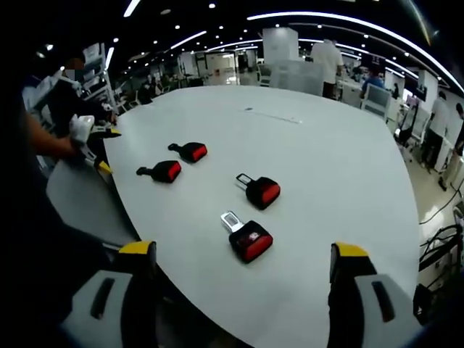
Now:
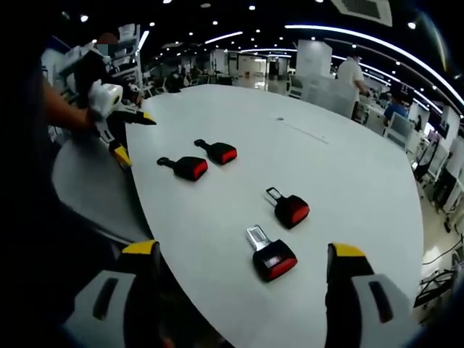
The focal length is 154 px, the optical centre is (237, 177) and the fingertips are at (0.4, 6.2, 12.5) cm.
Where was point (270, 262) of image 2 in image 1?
[245, 243]
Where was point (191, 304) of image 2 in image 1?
[190, 303]
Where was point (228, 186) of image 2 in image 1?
[201, 181]
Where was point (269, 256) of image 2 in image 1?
[244, 237]
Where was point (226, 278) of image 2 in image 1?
[208, 264]
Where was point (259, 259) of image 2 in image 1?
[235, 241]
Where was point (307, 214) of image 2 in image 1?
[278, 192]
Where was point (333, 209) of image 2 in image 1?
[307, 185]
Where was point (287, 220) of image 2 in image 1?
[259, 201]
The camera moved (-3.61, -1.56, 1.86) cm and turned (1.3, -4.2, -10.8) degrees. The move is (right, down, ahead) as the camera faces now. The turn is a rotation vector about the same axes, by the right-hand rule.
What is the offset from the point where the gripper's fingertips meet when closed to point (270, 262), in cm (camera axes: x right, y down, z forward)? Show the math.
Same point in image 1: (245, 243)
Lens distortion: too large to triangulate
Estimated depth: about 17.3 cm
Right of the camera: about 4.2 cm
Down from the camera: about 11.0 cm
Offset = (right, down, depth) - fingertips = (4.2, 11.0, 17.3) - (0.4, 6.2, 12.5) = (3.8, 4.8, 4.8) cm
If I closed now, would that point be between the fingertips? no
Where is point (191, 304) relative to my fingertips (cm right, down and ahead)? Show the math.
Same point in image 1: (190, 303)
Lens distortion: too large to triangulate
Estimated depth: about 14.8 cm
Right of the camera: about -6.3 cm
Down from the camera: about 17.4 cm
Offset = (right, down, depth) - fingertips = (-6.3, 17.4, 14.8) - (0.4, 6.2, 12.5) = (-6.7, 11.2, 2.3) cm
If I closed now, would that point be between the fingertips? no
